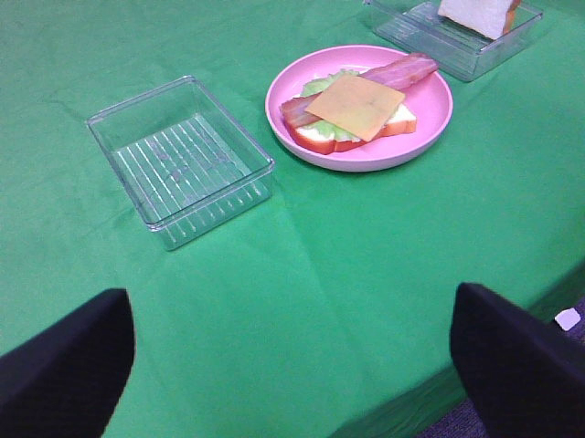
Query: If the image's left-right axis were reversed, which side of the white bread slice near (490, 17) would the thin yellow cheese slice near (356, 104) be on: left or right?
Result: Right
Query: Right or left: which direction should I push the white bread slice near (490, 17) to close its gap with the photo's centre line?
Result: Left
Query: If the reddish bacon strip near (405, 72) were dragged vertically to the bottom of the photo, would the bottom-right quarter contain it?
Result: Yes
